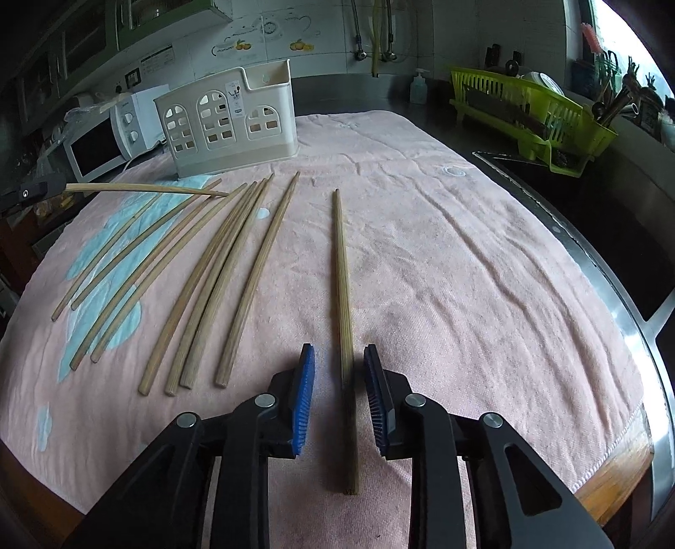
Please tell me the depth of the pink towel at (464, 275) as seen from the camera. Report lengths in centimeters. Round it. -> 16 cm
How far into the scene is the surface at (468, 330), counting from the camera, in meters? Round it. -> 0.13 m
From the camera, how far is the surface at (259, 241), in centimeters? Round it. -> 20 cm
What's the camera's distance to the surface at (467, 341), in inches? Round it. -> 5 in
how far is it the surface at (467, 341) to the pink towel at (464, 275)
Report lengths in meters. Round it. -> 0.05 m
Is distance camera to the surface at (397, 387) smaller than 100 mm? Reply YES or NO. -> YES
